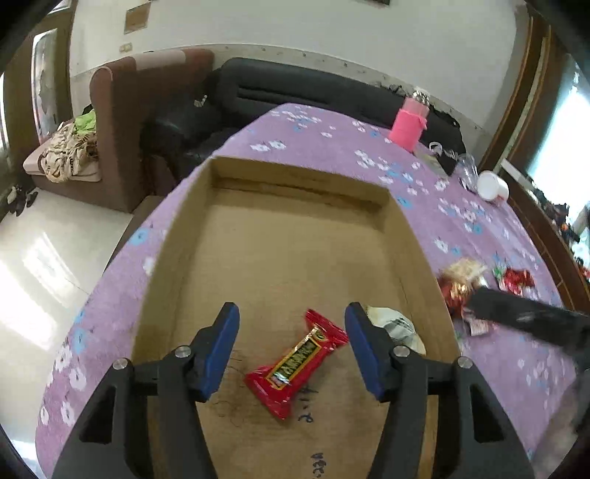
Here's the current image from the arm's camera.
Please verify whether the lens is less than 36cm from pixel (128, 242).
yes
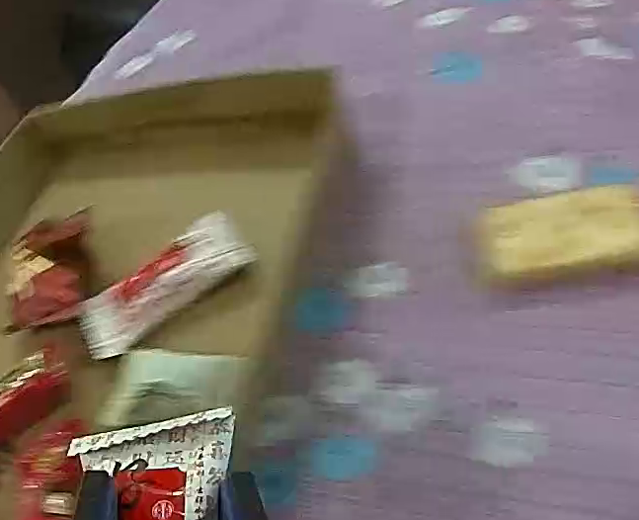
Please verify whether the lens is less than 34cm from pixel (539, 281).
yes
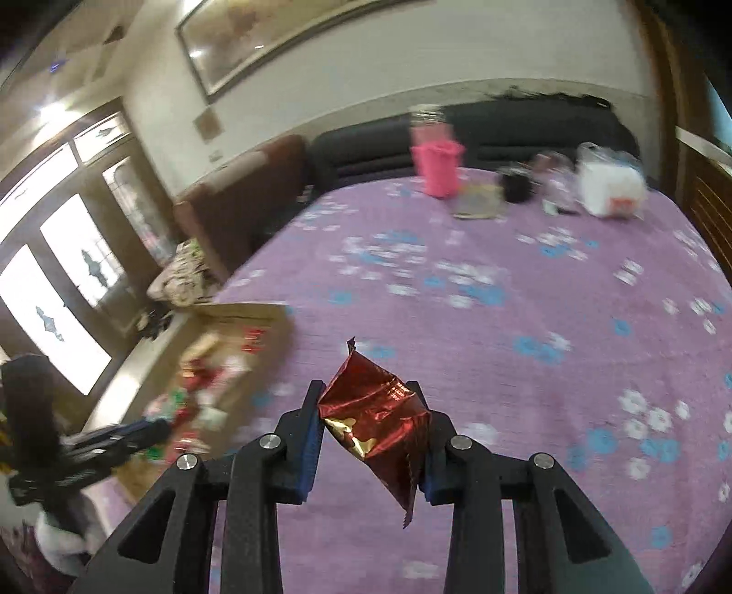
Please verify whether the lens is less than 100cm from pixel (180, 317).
no
